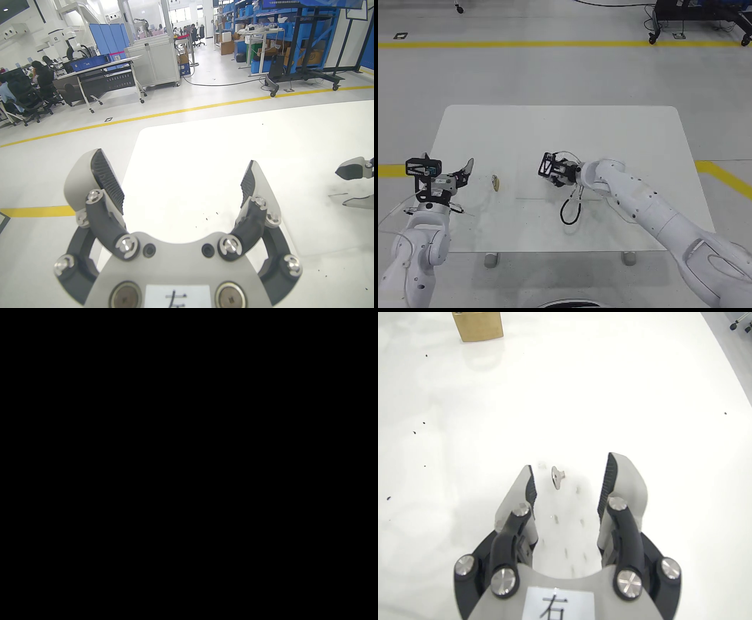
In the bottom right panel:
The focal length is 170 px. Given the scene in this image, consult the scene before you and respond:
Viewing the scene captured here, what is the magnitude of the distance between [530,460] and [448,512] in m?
0.087

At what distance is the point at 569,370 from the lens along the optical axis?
19.1cm

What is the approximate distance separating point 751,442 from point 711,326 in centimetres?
210.6

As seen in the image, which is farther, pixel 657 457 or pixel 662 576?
pixel 657 457

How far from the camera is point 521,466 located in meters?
0.161

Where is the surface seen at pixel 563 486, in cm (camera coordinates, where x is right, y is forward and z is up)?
(0.1, 16.3, -1.9)

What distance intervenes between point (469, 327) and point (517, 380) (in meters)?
0.074

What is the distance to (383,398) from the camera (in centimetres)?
15.4

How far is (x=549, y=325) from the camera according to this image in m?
0.200

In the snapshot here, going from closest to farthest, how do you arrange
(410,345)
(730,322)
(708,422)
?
(410,345), (708,422), (730,322)

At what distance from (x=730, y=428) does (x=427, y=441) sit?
0.362 meters

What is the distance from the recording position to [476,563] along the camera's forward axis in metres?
0.063

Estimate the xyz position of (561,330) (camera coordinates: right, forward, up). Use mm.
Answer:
(-2, 201, 166)

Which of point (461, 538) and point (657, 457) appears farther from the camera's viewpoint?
point (657, 457)

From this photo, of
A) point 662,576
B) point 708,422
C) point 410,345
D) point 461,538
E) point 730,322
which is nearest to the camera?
point 662,576

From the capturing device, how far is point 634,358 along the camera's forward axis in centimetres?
21.0

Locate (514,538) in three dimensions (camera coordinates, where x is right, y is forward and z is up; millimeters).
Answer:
(-21, 70, -30)

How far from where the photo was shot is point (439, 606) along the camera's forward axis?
127 millimetres

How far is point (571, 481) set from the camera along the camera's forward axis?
16.5 centimetres

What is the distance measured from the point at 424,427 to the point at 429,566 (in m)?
0.126

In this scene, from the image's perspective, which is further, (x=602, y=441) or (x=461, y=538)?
(x=602, y=441)

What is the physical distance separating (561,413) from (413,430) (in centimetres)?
14.7

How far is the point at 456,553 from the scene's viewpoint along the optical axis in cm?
13.8
